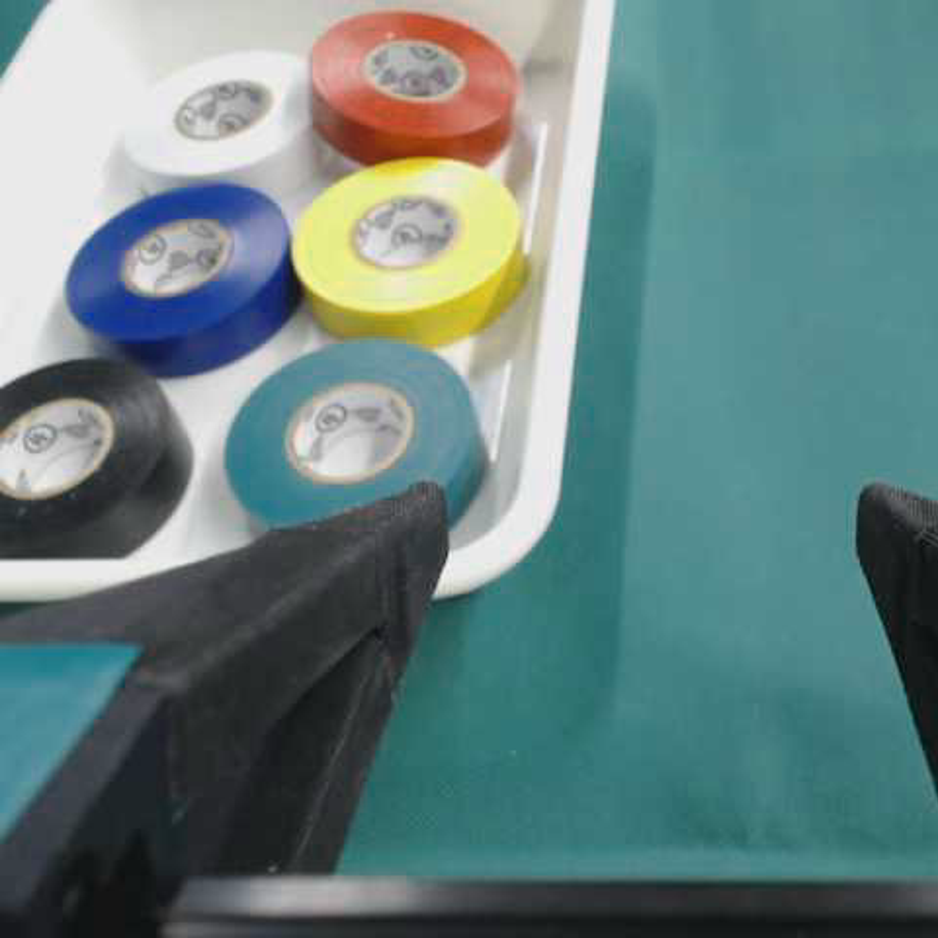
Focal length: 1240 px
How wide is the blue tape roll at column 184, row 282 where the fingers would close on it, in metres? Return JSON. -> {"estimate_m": 0.070}
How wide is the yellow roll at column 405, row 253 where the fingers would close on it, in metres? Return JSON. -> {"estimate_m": 0.073}
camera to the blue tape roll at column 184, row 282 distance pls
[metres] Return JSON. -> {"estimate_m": 0.411}
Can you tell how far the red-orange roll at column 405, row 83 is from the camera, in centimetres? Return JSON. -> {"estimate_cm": 44.5}
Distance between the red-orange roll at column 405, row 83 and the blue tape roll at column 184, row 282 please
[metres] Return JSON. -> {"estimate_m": 0.107}
